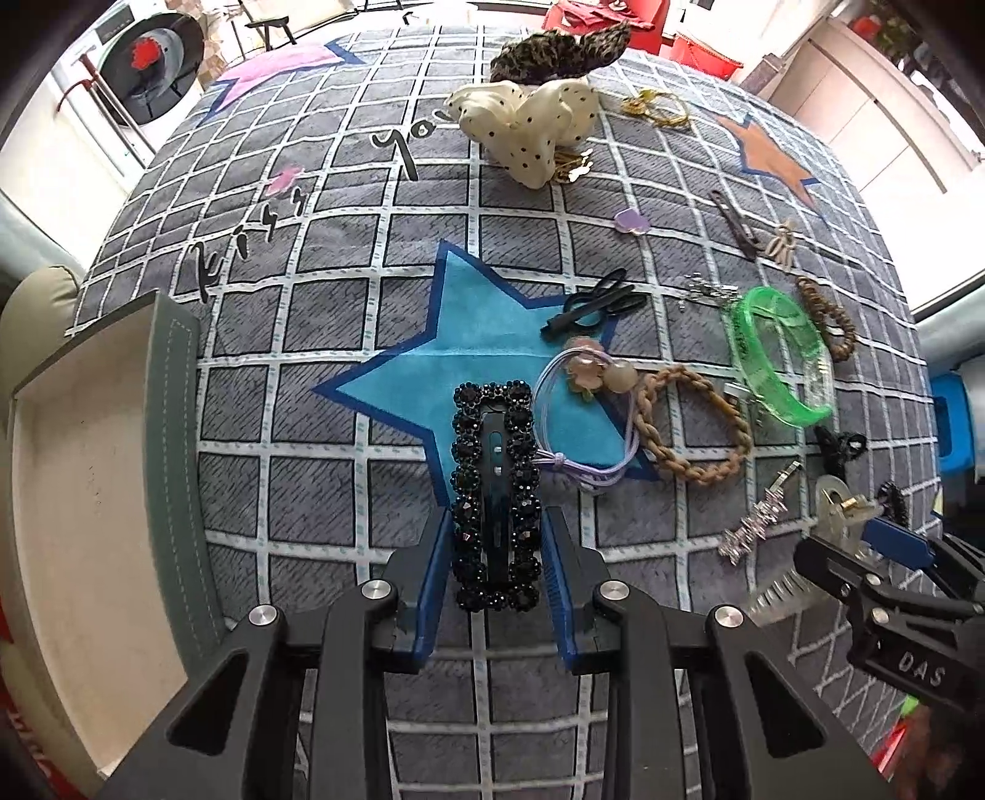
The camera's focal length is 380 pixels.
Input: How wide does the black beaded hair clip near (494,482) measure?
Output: ~0.025 m
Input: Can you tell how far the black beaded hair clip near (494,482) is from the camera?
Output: ~0.121 m
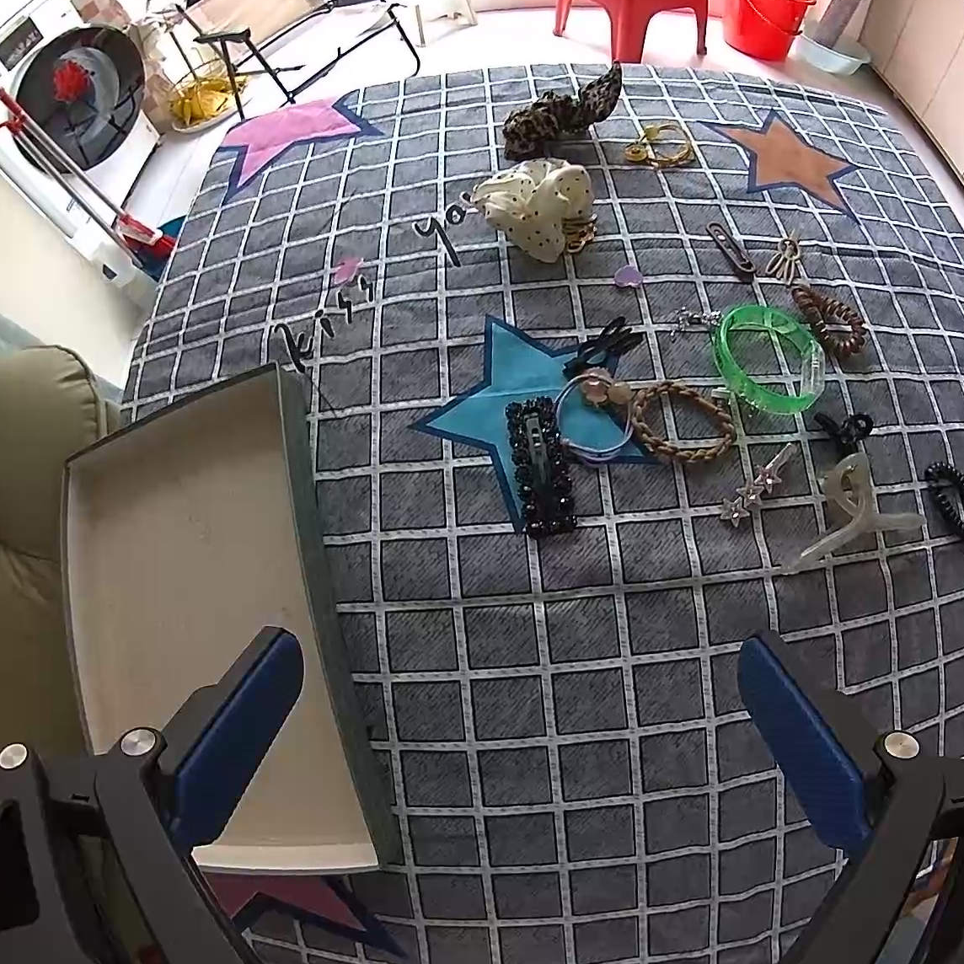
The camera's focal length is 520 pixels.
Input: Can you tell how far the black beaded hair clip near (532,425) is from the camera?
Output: ~0.296 m
